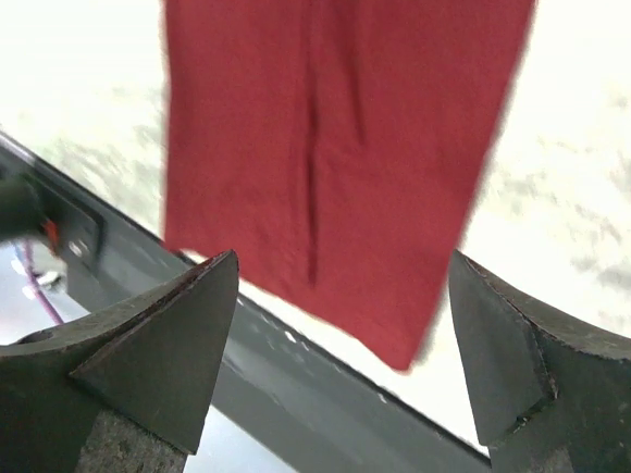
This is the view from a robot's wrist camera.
(1) How far does the TCP still need to travel forward to reach the level of the cloth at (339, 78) (centimetres)? Reply in plain English.
Solution: In the gripper's forward direction, the gap from the tips to the cloth measures 13.2 centimetres.
(2) Hey, is the hand aimed at the cloth to within about 3.1 centimetres?
Solution: yes
